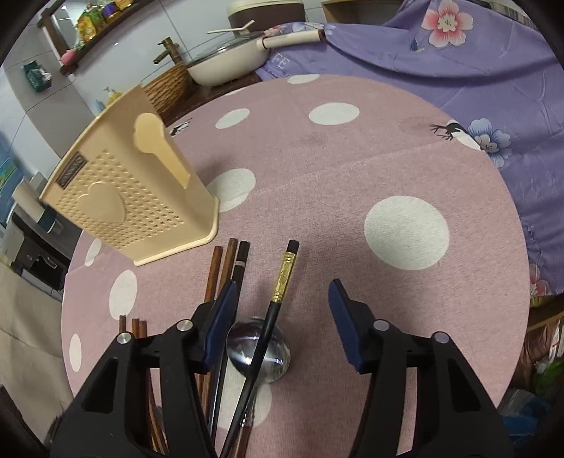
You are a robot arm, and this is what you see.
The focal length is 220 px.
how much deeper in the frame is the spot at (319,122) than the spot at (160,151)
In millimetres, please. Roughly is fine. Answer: Around 118 millimeters, I think.
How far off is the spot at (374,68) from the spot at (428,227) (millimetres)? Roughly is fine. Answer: approx 503 millimeters
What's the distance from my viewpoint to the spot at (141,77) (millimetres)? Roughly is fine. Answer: The depth is 681 millimeters.
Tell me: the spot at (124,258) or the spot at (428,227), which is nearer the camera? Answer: The spot at (428,227), it seems.
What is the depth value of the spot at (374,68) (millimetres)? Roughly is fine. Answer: Its depth is about 408 millimeters.
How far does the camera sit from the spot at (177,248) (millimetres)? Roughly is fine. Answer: That's 211 millimeters.
